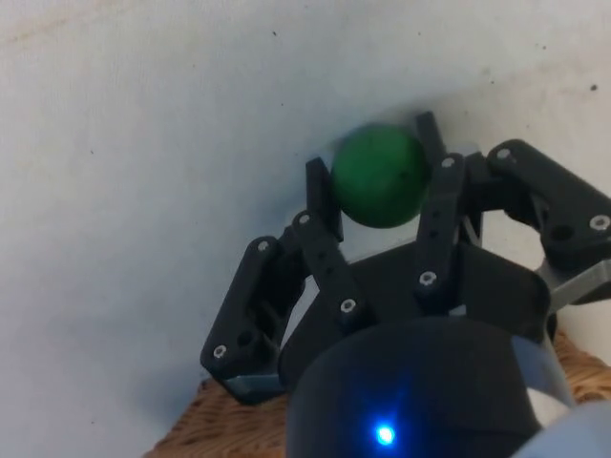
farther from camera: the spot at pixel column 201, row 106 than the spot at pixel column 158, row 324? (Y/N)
N
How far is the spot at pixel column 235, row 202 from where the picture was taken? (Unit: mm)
289 mm
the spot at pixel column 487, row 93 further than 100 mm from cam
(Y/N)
Y
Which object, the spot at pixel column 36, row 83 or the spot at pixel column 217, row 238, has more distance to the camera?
the spot at pixel column 217, row 238
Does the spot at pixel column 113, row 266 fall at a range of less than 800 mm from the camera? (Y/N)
Y
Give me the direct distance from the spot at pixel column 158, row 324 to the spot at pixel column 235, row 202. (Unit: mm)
117 mm
